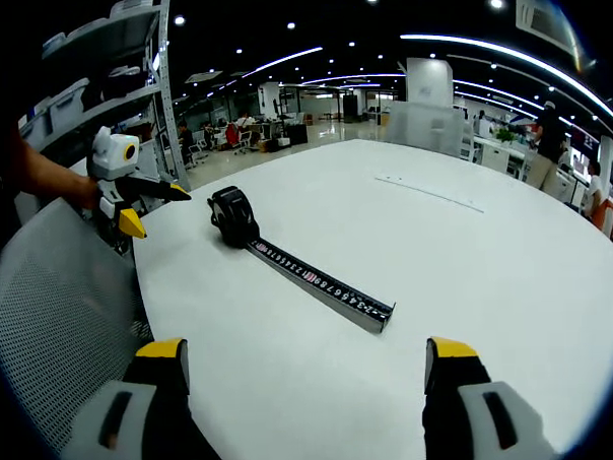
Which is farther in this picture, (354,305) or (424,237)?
(424,237)

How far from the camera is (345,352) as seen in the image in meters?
0.174

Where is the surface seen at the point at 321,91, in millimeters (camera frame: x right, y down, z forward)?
(415, -4050, 5343)

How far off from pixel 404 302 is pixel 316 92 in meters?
6.574

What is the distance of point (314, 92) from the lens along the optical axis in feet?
17.553

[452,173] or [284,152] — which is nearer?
[452,173]

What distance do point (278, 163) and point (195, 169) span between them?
4091mm

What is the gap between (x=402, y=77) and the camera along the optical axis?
4.535 meters

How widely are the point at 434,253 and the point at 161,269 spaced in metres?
0.436

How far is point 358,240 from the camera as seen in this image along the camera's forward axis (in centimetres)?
32.2

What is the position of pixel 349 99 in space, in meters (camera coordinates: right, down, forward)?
(1.214, -3.766, 5.246)

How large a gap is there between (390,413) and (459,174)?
0.758m

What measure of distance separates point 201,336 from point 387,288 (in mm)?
221

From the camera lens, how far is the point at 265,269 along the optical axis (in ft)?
0.928

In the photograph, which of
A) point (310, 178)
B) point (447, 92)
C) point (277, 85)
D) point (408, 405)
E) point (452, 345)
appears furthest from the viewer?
point (277, 85)

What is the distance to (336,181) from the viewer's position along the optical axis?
54.8 cm

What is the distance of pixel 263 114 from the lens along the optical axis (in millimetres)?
5148

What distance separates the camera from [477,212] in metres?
0.371

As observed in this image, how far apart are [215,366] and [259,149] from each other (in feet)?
16.022

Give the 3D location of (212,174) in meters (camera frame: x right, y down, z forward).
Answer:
(-1.638, -0.991, 3.423)

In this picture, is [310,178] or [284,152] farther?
[284,152]

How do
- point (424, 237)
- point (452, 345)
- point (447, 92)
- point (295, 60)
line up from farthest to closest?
point (295, 60), point (447, 92), point (424, 237), point (452, 345)

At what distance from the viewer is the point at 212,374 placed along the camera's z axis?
6.20 inches
